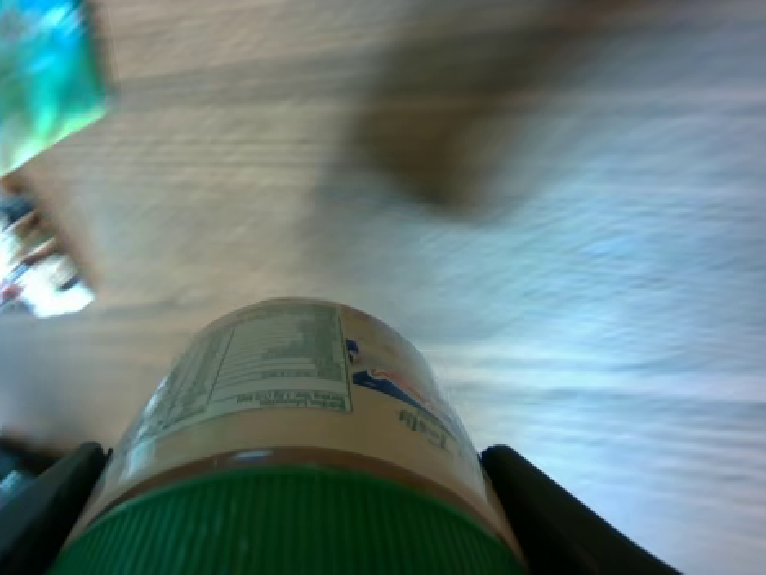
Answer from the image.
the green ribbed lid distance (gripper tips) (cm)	4
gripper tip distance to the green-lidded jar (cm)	3
